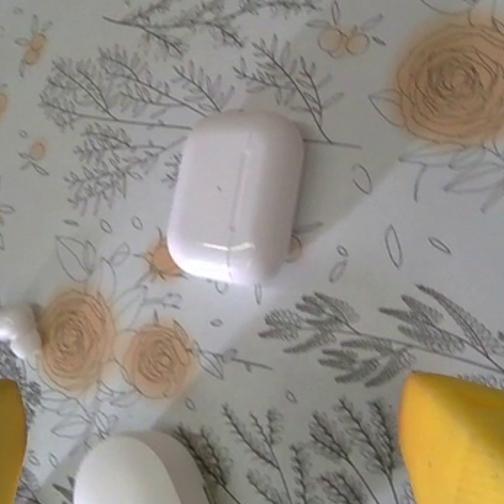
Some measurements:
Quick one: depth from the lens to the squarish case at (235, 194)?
18.8cm

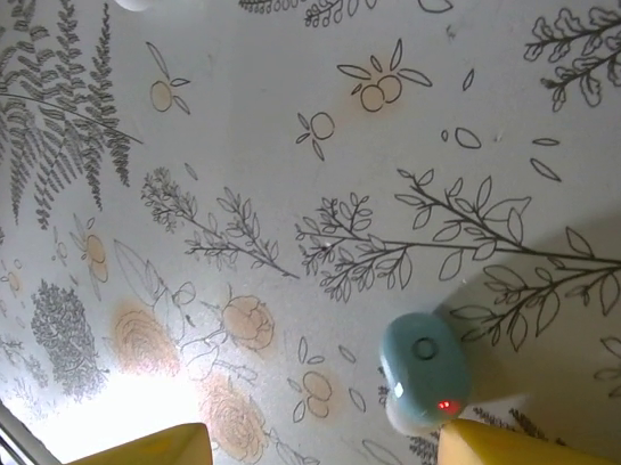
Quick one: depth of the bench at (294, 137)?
9.9cm

